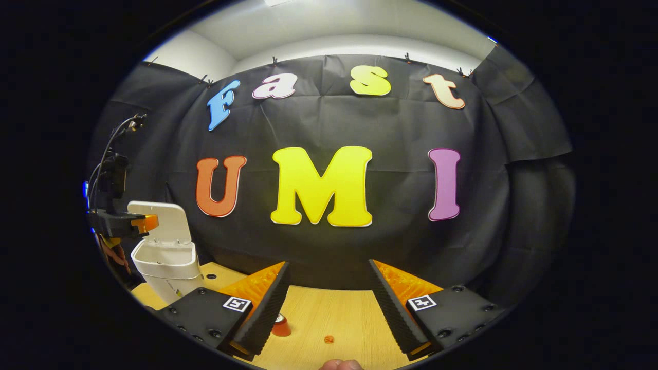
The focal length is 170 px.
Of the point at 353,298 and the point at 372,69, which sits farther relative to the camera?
the point at 372,69

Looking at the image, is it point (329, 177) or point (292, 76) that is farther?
point (292, 76)

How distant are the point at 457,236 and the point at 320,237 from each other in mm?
537

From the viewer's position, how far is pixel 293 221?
21.28 inches

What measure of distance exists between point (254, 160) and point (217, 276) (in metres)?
0.644

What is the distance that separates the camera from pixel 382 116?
550 millimetres

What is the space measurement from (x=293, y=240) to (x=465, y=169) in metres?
0.727

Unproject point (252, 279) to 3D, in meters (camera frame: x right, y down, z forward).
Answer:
(-0.061, 0.080, 0.101)

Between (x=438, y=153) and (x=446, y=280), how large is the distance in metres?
0.620

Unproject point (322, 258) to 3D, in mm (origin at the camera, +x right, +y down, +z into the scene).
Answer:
(-27, 273, 539)

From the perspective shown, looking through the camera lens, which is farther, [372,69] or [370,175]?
[372,69]

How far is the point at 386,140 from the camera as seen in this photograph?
0.531 meters

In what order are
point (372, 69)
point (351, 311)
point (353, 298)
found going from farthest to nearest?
point (372, 69) > point (353, 298) > point (351, 311)

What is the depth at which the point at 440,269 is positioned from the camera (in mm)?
494

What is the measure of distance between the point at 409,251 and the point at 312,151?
533 mm

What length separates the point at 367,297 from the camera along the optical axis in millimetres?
517

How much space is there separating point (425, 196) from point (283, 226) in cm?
50.6

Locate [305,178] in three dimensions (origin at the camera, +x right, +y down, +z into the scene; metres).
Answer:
(-0.083, -0.048, 0.544)

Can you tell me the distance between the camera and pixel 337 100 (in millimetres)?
580

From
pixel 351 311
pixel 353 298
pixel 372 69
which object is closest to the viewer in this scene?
pixel 351 311

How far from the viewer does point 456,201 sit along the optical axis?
18.55 inches

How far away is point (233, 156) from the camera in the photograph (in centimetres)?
59.9

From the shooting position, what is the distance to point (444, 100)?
52.4cm
